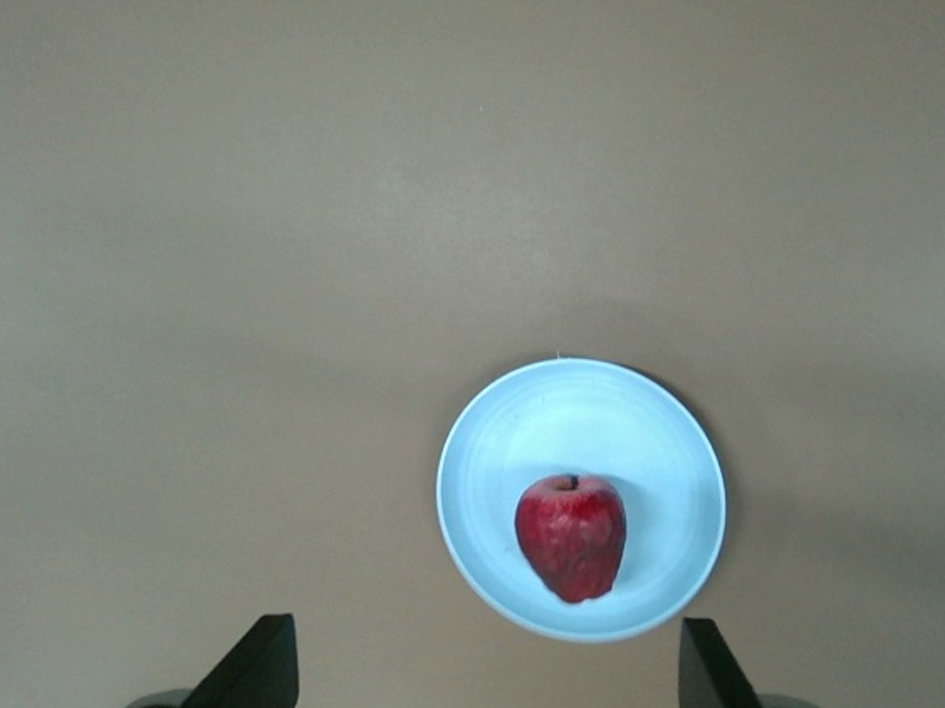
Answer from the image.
Seen from the wrist camera, the dark red apple near x=569, y=515 is offset from the fingertips by 3.6 cm right.
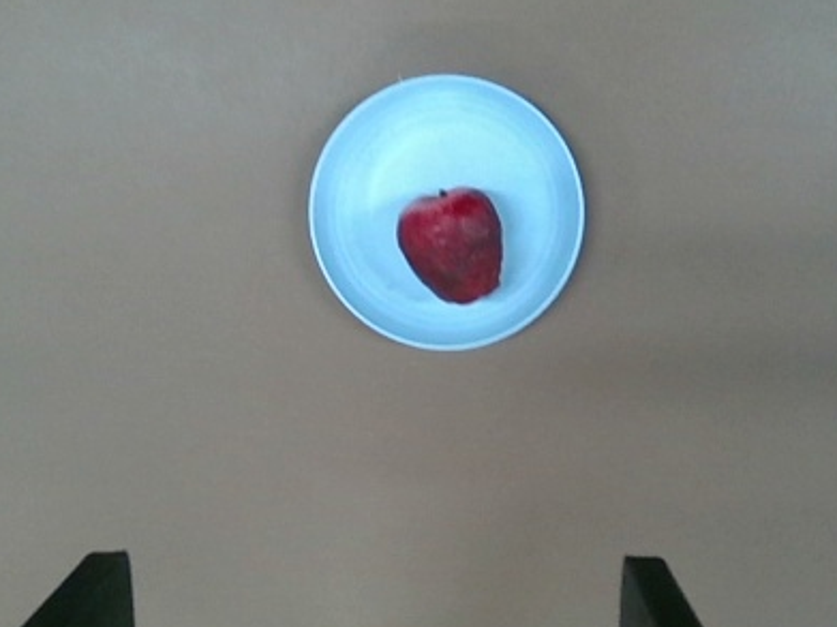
Seen from the wrist camera, the dark red apple near x=452, y=227 is offset from the fingertips by 2.6 cm right.
